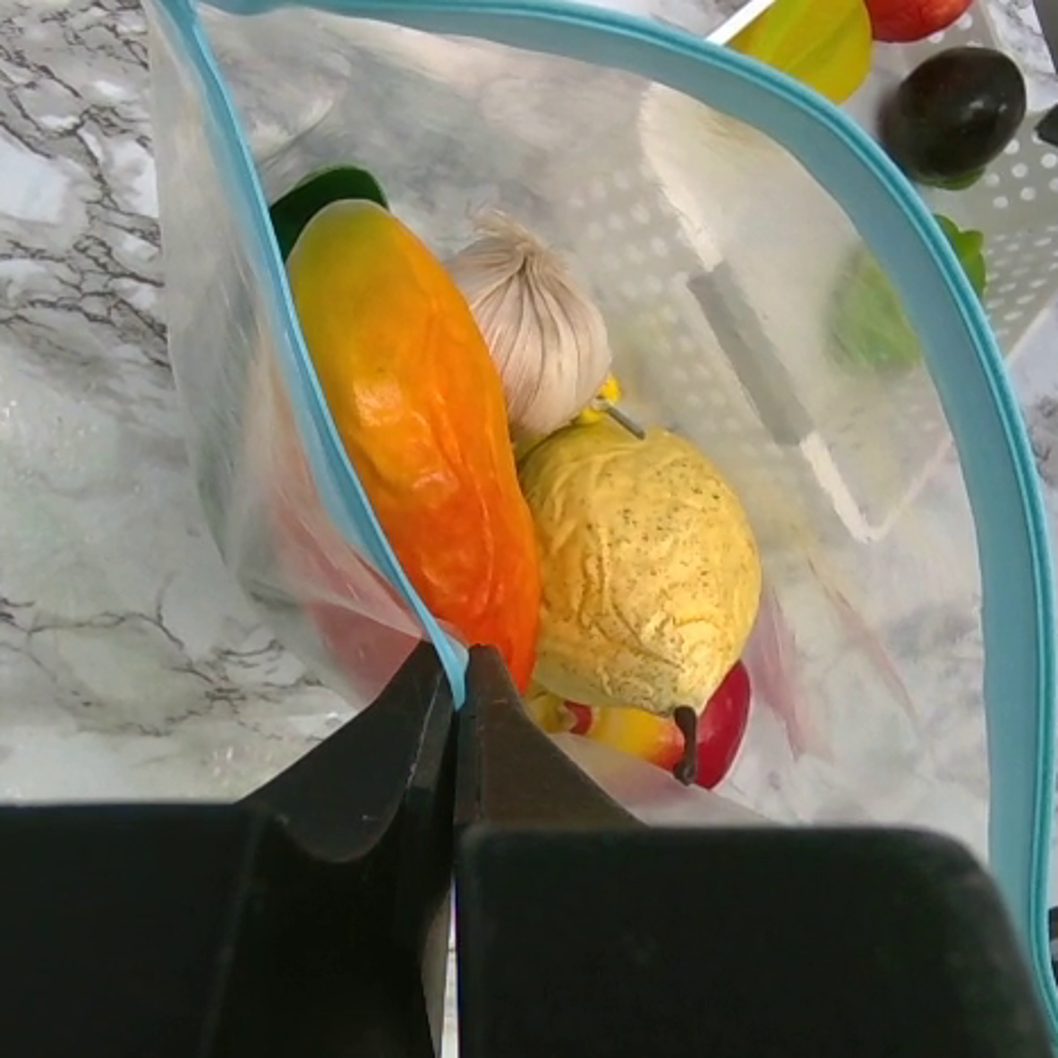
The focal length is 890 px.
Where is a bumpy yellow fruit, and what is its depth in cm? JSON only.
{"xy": [642, 531], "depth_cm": 21.5}
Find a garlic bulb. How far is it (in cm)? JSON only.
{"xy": [542, 327], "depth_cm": 21.1}
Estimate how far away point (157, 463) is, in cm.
30.8
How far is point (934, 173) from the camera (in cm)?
47.7
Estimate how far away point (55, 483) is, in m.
0.29
